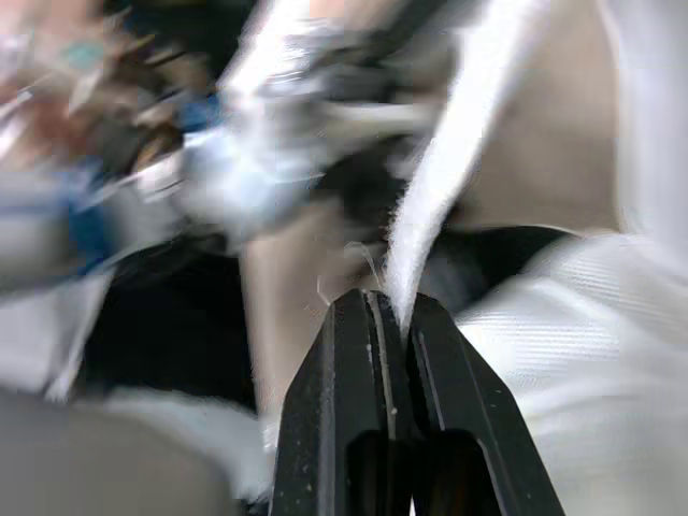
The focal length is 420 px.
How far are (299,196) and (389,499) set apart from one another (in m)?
0.17

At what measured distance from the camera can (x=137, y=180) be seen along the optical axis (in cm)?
29.3

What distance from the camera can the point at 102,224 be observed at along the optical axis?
298 millimetres

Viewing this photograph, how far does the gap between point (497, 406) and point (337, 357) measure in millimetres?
25

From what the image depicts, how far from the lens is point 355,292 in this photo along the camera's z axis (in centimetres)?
8.4

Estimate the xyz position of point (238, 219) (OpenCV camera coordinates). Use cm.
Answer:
(-6.1, -2.3, 24.2)

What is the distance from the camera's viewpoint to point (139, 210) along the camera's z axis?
11.45 inches

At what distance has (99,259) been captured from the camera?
301 millimetres

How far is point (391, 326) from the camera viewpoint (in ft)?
0.24

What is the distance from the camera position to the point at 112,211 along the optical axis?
0.30 metres

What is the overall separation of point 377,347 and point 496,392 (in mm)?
19

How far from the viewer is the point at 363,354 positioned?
67 millimetres

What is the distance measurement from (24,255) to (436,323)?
29.4 cm

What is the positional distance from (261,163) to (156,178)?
106 mm

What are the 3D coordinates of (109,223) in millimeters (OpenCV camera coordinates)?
(-168, -27, 300)

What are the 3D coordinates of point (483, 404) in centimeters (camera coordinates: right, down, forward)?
(2.0, 2.1, 6.1)

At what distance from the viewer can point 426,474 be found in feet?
0.20

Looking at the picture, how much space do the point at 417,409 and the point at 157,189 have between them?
0.880 ft
